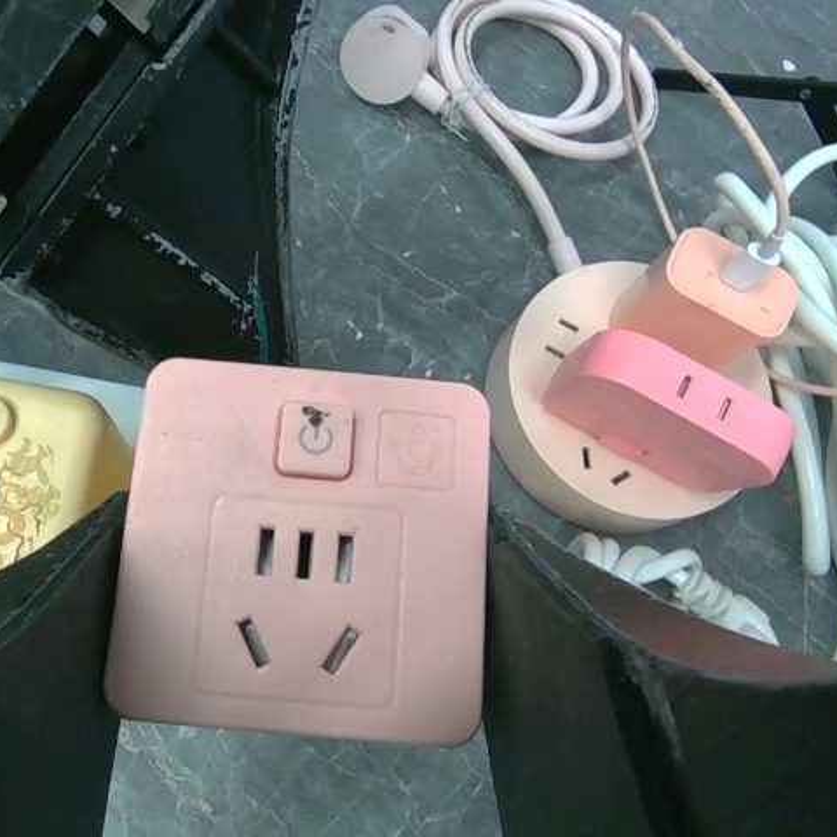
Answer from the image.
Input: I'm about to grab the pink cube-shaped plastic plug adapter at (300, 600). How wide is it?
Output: 0.057 metres
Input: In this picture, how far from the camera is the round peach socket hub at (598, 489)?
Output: 0.259 metres
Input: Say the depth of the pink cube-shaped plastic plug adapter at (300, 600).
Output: 0.116 metres
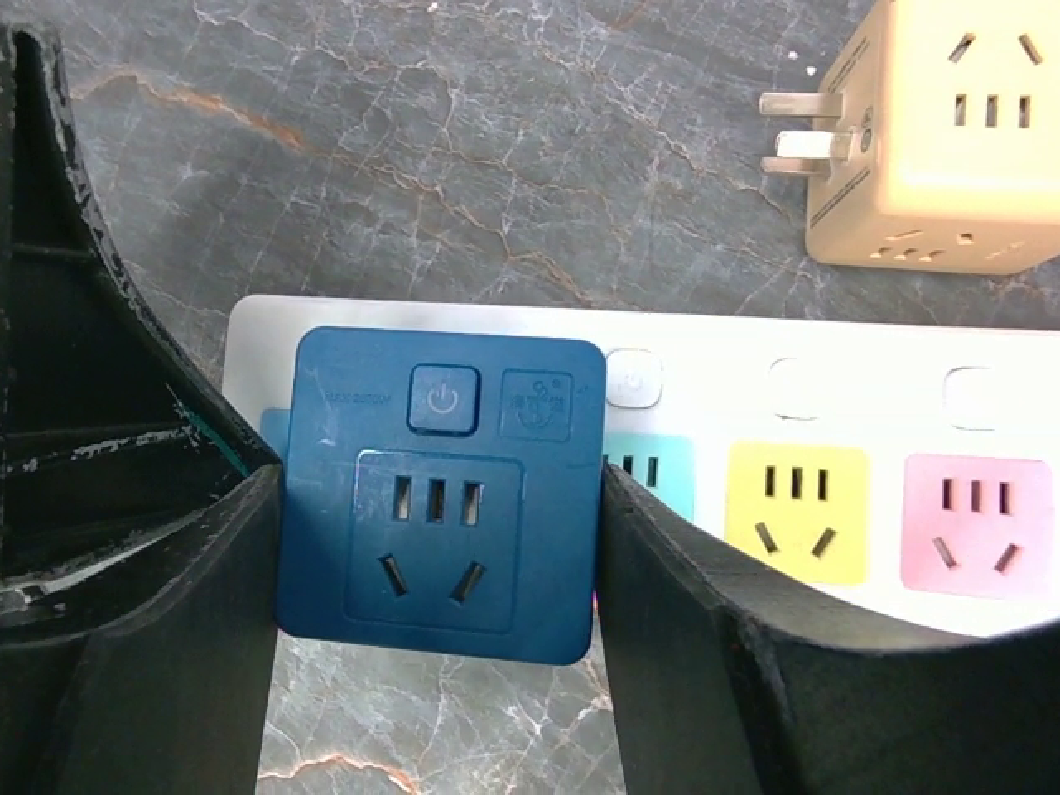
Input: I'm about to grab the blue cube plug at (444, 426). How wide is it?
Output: 0.057 metres
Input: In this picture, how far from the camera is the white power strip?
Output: 0.182 metres
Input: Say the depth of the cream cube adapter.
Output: 0.155 metres
